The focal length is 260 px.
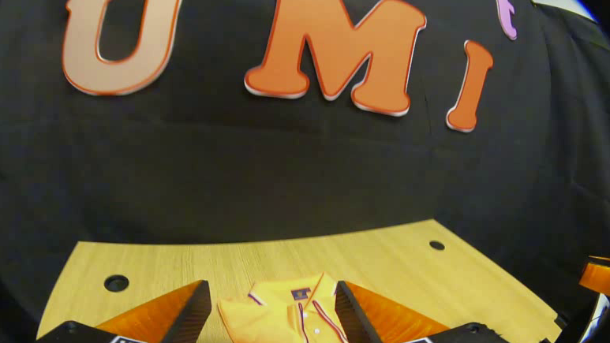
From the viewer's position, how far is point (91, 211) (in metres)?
0.41

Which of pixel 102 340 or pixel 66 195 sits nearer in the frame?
pixel 102 340

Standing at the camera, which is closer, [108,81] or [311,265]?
[108,81]

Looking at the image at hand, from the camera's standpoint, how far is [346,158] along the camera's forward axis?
0.58m

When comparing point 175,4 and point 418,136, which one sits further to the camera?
point 418,136

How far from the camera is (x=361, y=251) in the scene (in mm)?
636

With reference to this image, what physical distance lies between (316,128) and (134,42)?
41.5cm

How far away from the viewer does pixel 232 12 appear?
358 millimetres

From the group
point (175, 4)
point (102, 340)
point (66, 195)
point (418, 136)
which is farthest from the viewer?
point (418, 136)

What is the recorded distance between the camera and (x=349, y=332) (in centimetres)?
10.8

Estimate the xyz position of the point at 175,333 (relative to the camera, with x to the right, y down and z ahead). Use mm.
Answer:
(-51, 77, 74)

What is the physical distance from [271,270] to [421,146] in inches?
20.63

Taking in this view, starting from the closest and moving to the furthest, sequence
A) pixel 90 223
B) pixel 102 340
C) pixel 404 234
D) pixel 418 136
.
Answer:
pixel 102 340 → pixel 90 223 → pixel 418 136 → pixel 404 234

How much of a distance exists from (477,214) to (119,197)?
1.16 m

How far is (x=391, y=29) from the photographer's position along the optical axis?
462mm

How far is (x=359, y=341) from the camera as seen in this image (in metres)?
0.09

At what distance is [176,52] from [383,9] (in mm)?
444

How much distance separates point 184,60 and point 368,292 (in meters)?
0.46

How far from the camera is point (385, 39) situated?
1.542ft

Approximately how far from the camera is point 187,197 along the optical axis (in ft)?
1.61

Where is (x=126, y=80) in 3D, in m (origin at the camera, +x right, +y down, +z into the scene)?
(-0.316, -0.196, 0.348)

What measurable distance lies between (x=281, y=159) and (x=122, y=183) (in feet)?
1.13

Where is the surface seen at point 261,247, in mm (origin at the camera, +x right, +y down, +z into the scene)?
(-105, 214, 595)
